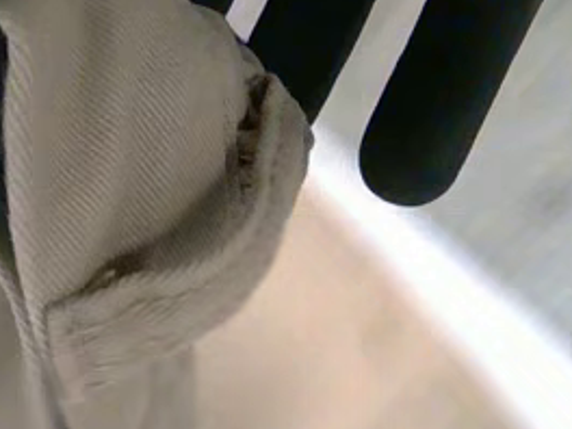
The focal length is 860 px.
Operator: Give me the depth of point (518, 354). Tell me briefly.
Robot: Close to 0.537 m.
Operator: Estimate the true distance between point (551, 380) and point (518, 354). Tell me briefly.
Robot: Looks like 0.023 m.
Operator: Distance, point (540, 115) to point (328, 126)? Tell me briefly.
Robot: Roughly 0.142 m.
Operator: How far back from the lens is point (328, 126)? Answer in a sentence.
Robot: Its depth is about 0.628 m.
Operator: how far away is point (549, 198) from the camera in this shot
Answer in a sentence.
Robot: I'd say 0.577 m.
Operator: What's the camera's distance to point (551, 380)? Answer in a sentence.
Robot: It's roughly 0.536 m from the lens.
